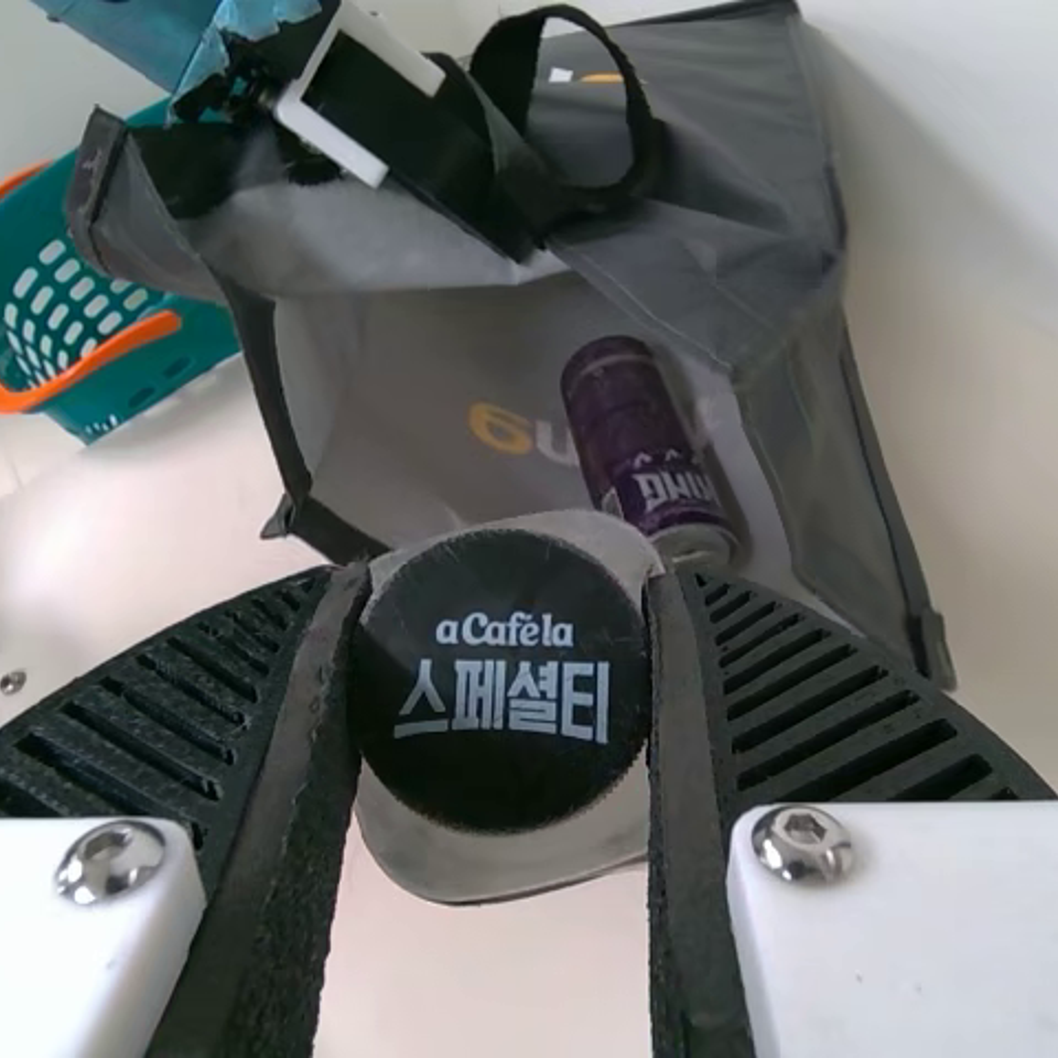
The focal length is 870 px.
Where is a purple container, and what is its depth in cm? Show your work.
Pixel: (644, 474)
Edges: (588, 485), (688, 439)
Apparent span = sqrt((688 - 588)**2 + (485 - 439)**2) = 110 px
Actual span ~ 5.2 cm
Distance from the camera = focal length * actual span / apparent span = 870 * 5.2 / 110 = 41.1 cm
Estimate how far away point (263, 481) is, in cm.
53.4
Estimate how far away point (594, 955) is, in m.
0.355
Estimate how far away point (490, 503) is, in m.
0.388
